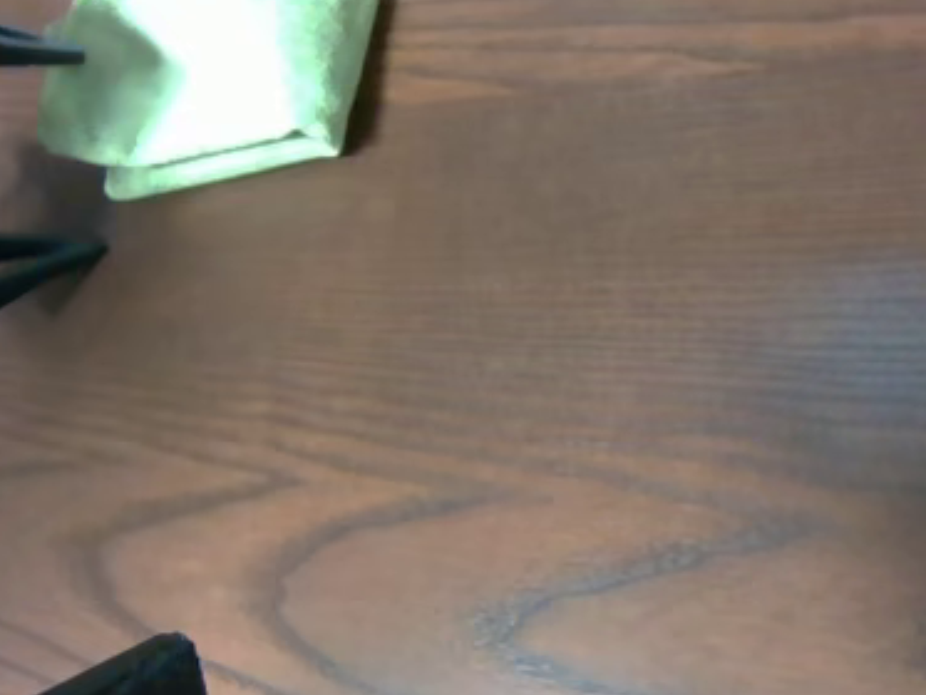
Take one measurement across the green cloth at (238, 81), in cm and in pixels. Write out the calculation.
Real size ≈ 14.8 cm
Edge pixels: (45, 81), (358, 81)
Size in pixels = 358 - 45 = 313 px
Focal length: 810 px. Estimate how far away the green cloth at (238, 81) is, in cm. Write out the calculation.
Distance = focal length * real size / size in pixels = 810 * 14.8 / 313 = 38.3 cm
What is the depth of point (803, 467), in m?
0.26
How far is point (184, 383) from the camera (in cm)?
35.2
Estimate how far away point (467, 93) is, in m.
0.36
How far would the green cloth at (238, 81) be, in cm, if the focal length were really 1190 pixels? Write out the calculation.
Distance = focal length * real size / size in pixels = 1190 * 14.8 / 313 = 56.3 cm
